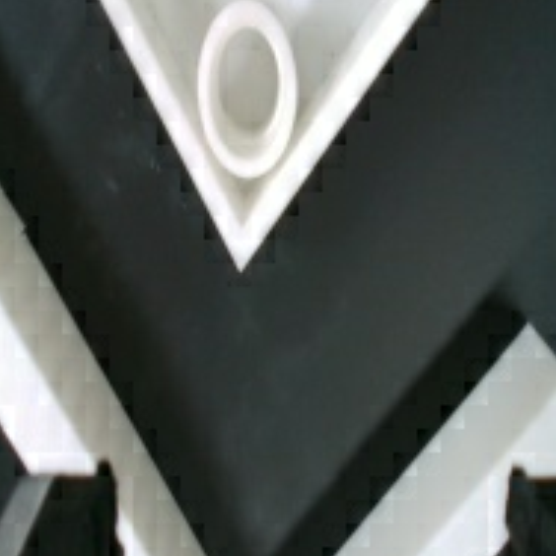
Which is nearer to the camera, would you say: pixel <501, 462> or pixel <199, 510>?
Pixel <501, 462>
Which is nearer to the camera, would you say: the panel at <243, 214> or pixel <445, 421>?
The panel at <243, 214>
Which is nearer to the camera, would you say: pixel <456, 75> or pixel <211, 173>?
Pixel <211, 173>
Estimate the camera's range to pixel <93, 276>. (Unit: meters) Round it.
About 0.19 metres
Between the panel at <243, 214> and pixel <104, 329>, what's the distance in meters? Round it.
About 0.07 metres
